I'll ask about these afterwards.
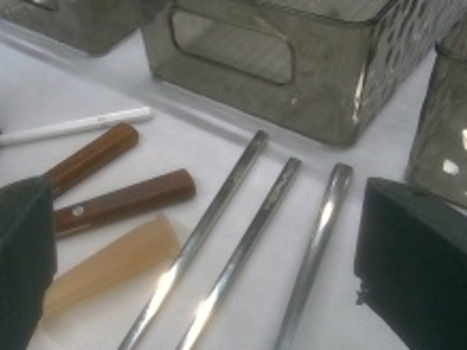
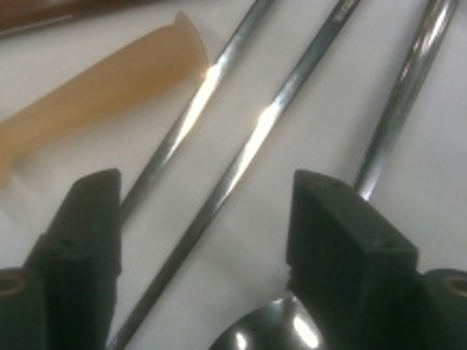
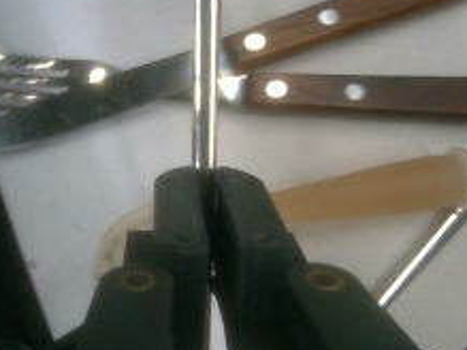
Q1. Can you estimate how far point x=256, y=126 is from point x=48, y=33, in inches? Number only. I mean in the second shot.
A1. 3.2

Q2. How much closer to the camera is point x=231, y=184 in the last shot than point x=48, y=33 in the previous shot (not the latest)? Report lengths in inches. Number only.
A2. 2.5

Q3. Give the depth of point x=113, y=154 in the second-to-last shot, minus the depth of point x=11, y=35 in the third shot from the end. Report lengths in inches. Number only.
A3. -9.3

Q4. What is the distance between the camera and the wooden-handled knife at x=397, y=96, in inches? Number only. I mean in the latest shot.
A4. 6.6

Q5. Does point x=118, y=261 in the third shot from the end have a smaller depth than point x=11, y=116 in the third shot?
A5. no

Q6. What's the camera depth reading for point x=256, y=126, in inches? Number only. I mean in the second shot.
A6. 6.1

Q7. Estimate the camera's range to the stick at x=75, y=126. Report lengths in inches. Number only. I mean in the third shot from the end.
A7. 11.4

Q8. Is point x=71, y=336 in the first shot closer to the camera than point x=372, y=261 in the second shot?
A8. no

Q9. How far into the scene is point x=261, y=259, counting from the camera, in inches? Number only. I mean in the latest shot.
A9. 2.8

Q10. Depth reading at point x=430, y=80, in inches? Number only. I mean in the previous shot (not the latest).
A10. 6.5

